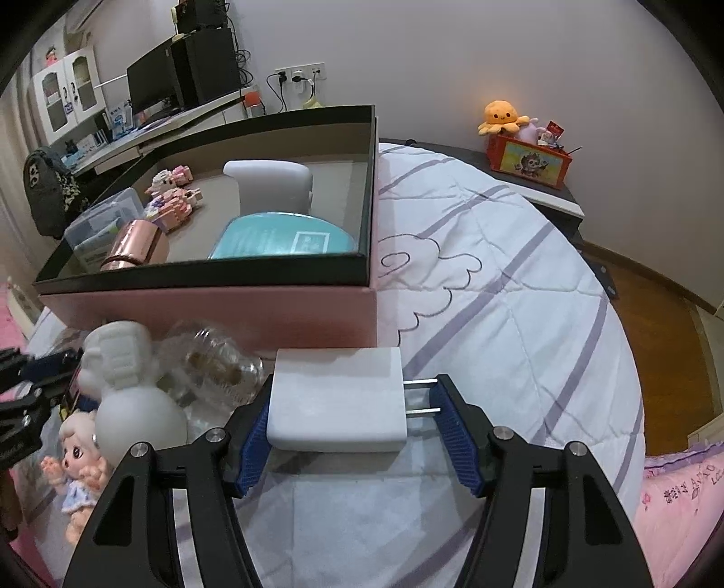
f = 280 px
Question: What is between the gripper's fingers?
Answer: It is a white plug adapter with two metal prongs.

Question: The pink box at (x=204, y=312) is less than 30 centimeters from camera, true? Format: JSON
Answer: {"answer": true}

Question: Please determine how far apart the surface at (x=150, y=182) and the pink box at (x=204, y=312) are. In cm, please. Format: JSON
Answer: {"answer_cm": 28.4}

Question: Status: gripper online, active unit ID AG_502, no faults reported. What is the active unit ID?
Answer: The ID is AG_502.

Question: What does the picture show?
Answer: A gripper holds a small white object over a cloth-covered table with a box and figurines on it.

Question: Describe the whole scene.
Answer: A room with grey walls has a table covered by a white quilted cloth with grey stripes, holding an open box of small items and several figurines. A black gripper with blue pads reaches in from the bottom. Behind it are a desk with a monitor, a white cabinet and a red box with soft toys on a low surface.

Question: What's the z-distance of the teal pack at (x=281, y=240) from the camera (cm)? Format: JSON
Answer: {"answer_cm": 12.1}

